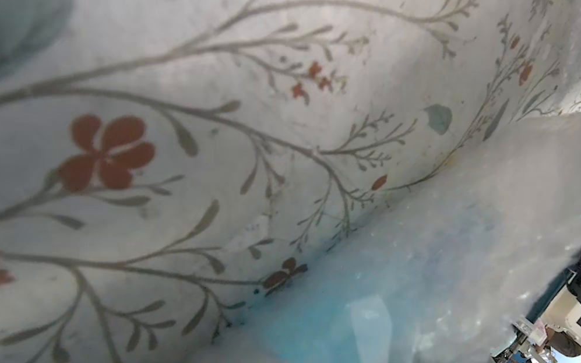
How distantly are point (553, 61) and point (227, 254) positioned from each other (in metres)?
0.200

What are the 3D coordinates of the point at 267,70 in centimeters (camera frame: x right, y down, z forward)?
(-0.4, -2.2, 9.3)

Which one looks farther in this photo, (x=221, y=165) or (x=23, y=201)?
(x=221, y=165)

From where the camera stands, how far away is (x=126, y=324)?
10.4cm

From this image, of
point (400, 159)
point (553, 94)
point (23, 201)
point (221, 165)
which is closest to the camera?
point (23, 201)

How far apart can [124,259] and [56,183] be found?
0.073ft

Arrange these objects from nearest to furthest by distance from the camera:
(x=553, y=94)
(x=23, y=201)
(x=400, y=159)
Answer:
(x=23, y=201) → (x=400, y=159) → (x=553, y=94)

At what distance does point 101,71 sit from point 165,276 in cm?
4.8

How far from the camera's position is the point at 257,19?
0.086 m

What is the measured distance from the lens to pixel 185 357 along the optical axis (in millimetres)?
125

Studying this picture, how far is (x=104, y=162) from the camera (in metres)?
0.082

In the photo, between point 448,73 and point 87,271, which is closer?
point 87,271

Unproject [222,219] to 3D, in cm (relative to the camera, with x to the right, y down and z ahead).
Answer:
(-1.6, 1.0, 10.6)

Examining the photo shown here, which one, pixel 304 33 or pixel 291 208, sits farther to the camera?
pixel 291 208

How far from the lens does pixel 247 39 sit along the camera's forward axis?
87 millimetres

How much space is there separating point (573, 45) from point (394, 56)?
164 millimetres

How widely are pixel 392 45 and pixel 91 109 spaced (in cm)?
7.6

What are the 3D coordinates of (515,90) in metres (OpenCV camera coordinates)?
(0.113, -0.044, 0.185)

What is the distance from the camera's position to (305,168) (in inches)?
4.59

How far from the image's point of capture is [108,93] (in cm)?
7.7

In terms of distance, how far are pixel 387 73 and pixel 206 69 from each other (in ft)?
0.185

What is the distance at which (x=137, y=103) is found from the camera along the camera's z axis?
0.080m

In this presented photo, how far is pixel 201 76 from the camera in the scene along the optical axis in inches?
3.35
